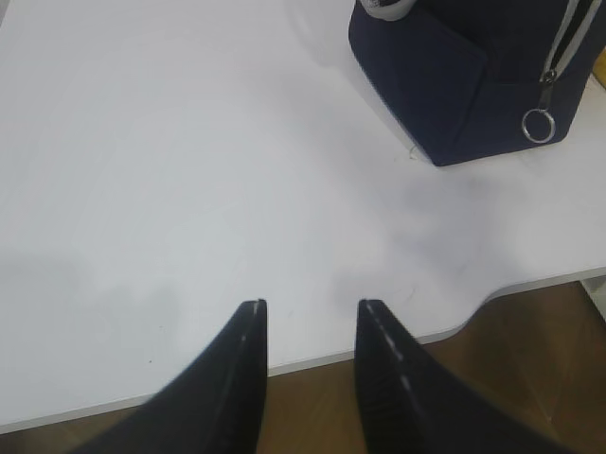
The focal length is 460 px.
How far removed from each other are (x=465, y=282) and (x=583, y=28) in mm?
213

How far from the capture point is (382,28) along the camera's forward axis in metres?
0.478

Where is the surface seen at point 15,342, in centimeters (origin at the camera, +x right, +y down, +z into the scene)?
(-21.4, 9.8, 35.1)

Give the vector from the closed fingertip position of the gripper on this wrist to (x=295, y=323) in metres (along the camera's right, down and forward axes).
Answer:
(-0.008, 0.051, 0.242)

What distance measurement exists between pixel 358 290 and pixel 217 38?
398 millimetres

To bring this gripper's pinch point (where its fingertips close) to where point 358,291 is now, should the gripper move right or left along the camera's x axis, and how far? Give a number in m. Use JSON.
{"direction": "right", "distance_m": 0.042}

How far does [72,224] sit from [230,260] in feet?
0.490

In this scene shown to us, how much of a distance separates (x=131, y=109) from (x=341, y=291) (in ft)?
1.039

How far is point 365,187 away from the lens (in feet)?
1.474

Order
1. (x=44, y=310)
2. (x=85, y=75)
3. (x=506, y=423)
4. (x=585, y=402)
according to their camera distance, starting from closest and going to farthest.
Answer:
(x=506, y=423), (x=44, y=310), (x=85, y=75), (x=585, y=402)

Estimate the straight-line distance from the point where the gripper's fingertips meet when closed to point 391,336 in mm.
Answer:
30

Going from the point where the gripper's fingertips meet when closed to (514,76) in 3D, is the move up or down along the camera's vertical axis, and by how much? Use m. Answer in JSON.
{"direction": "up", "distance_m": 0.146}

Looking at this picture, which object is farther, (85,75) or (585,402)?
(585,402)

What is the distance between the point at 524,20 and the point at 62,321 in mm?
414

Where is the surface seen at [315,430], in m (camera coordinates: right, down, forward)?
(0.029, 0.497, 1.062)

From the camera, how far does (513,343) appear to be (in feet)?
3.993

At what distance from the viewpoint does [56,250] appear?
0.403 m

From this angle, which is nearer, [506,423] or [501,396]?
[506,423]

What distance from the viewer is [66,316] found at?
14.34 inches

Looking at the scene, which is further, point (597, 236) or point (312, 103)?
point (312, 103)

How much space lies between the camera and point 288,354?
346 mm

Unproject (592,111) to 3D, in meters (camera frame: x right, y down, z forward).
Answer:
(0.316, -0.110, 0.513)

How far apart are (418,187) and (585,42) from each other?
0.176 meters

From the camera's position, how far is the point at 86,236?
0.411 meters

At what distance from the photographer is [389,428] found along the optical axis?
8.3 centimetres

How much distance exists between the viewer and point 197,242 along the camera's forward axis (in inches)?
16.05

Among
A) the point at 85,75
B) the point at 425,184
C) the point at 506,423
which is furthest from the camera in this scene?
the point at 85,75
